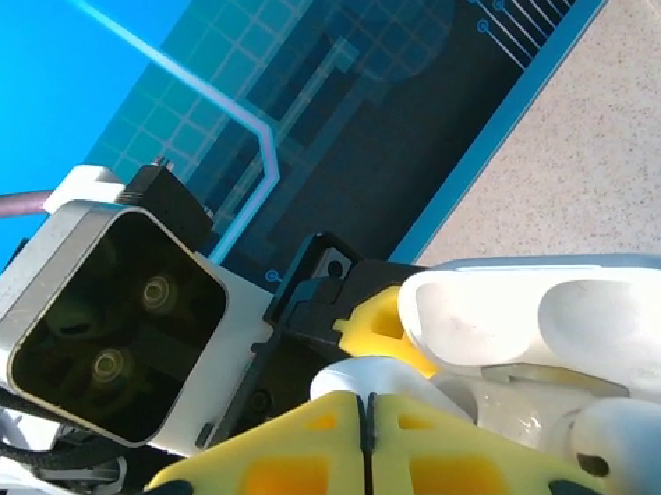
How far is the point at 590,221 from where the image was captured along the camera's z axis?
21.21 inches

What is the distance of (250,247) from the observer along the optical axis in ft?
2.432

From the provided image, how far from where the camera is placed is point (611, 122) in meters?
0.578

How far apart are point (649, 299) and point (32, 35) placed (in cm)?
66.4

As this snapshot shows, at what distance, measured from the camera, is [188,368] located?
0.445ft

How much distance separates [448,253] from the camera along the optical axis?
2.264 ft

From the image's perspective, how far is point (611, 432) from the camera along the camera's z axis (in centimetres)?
7.8

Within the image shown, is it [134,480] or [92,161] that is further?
[92,161]

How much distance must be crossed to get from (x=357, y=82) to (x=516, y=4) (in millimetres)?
257

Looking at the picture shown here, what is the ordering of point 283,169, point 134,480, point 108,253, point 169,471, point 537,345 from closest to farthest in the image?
point 169,471 < point 537,345 < point 108,253 < point 134,480 < point 283,169

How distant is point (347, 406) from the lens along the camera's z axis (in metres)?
0.084

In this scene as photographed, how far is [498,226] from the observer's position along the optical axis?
0.642 meters

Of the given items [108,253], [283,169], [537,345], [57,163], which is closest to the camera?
[537,345]

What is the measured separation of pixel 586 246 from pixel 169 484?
53.9 cm

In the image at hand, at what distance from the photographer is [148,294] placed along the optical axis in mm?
123

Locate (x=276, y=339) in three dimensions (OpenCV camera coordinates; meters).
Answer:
(-0.014, 0.025, 0.152)

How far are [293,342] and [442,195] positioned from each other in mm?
653

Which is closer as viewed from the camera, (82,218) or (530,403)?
(530,403)

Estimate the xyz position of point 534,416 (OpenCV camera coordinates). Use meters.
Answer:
(0.034, 0.028, 0.091)

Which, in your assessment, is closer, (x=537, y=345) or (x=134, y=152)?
(x=537, y=345)

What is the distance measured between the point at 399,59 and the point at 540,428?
682mm

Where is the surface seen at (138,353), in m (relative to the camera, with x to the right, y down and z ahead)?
(-0.042, 0.023, 0.124)
